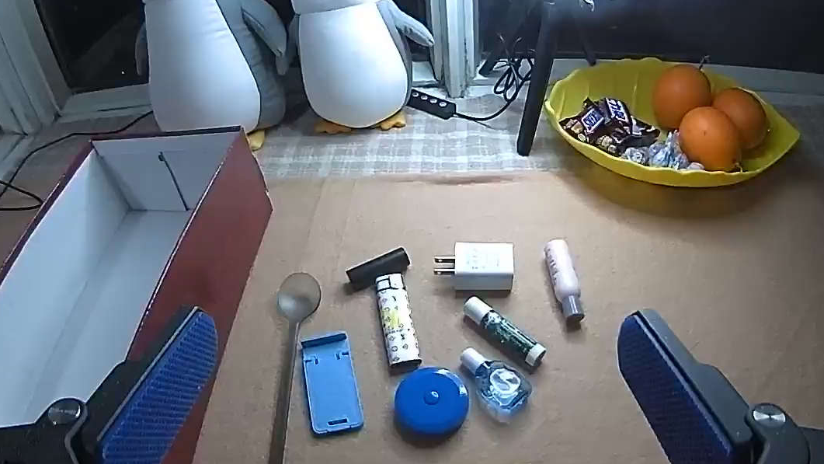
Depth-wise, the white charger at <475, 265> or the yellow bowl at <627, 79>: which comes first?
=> The white charger.
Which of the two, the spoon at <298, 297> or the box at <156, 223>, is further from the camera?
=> The box.
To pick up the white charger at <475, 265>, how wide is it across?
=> ~3.9 cm.
